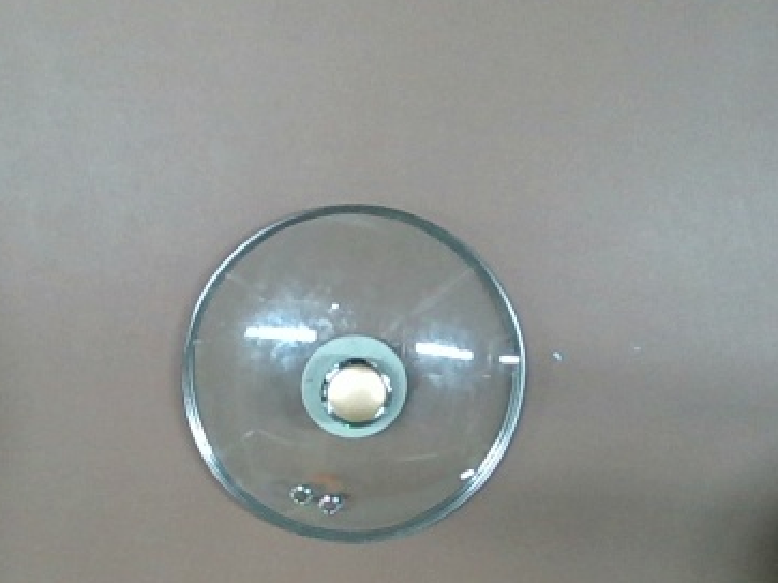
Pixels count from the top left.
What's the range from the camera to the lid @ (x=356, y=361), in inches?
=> Roughly 21.3 in from the viewpoint.
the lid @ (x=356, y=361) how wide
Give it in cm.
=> 24.0 cm, roughly.
